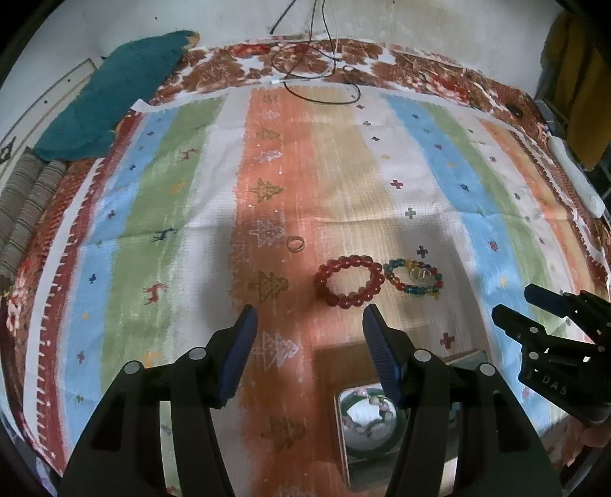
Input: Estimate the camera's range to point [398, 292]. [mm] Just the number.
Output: 248
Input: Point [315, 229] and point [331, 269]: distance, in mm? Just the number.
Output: 54
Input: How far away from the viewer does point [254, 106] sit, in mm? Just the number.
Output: 408
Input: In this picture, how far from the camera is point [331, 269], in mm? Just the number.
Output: 255
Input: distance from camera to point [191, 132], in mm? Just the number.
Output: 369
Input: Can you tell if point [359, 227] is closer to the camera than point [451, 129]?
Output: yes
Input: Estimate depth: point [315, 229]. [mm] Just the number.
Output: 279
